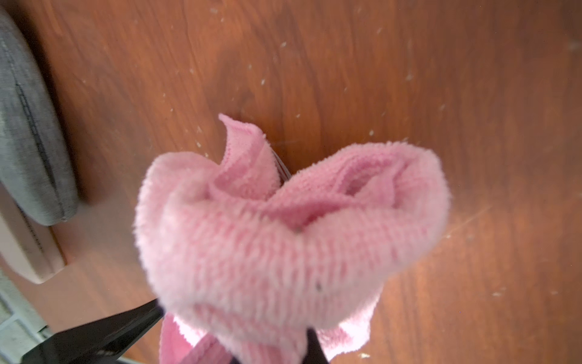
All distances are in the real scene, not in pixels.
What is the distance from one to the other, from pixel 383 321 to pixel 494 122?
0.375ft

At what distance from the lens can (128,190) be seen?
0.539ft

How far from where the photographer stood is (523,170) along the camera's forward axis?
79mm

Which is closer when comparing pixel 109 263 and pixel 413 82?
pixel 413 82

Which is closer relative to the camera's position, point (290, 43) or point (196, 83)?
point (290, 43)

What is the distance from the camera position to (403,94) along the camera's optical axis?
0.271 ft

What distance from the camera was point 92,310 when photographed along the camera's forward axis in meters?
0.293

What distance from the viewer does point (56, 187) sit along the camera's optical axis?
0.169 meters

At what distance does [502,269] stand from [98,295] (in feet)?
1.304

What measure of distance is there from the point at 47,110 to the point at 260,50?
171 mm

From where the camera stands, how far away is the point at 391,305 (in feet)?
0.394

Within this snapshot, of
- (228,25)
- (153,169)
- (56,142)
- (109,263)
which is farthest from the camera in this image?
(109,263)

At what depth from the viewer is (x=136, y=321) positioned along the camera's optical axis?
162 mm

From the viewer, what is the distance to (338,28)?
0.269 feet

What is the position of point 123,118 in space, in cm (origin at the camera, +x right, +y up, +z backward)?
(-10.9, 3.9, -13.8)

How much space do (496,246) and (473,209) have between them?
20 millimetres

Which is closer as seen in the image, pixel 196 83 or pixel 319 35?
pixel 319 35

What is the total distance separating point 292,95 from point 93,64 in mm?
135

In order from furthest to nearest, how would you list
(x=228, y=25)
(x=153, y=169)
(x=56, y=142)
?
(x=56, y=142) > (x=228, y=25) > (x=153, y=169)

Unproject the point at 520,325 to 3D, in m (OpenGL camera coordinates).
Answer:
(0.116, -0.067, -0.100)

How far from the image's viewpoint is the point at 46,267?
25.2cm

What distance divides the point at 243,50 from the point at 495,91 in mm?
102

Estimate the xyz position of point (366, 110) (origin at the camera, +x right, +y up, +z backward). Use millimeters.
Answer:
(35, 29, -89)
